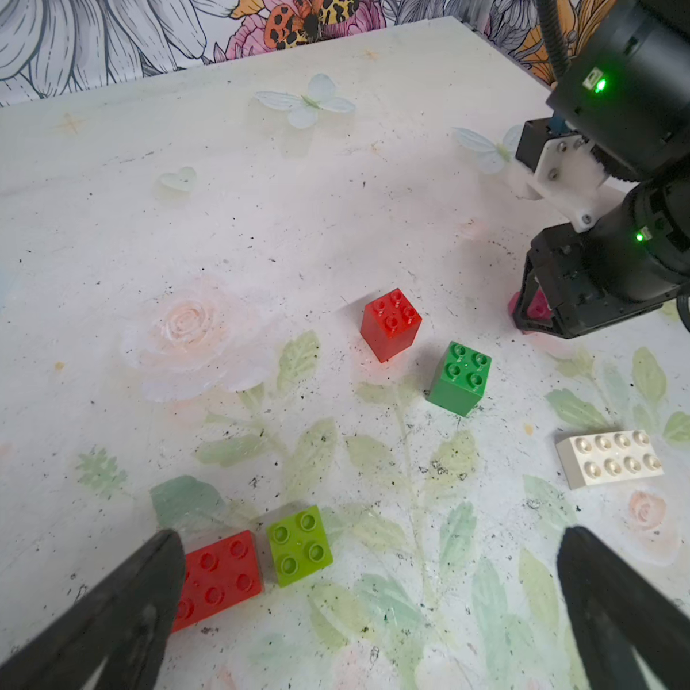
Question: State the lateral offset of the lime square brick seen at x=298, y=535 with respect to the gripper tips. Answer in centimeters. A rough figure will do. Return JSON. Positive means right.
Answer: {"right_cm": -4}

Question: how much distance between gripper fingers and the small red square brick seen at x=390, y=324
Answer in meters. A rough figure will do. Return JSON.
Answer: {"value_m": 0.19}

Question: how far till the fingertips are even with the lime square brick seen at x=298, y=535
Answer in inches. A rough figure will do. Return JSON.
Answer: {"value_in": 3}

